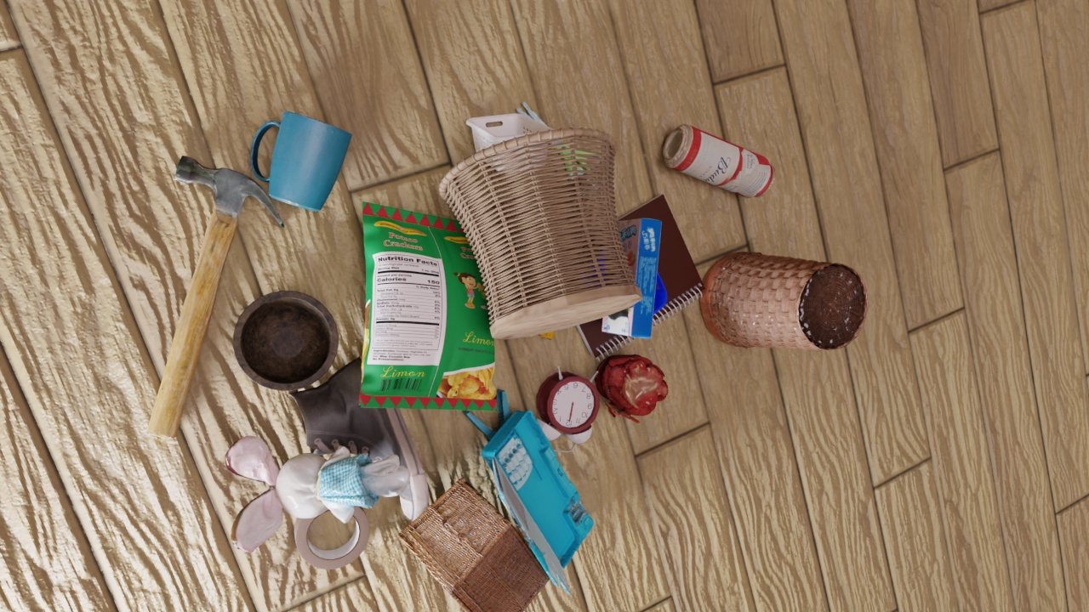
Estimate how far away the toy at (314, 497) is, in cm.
92.1
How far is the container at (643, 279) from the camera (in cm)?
110.7
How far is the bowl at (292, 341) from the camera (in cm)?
96.5
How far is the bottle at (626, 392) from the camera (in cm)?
112.3
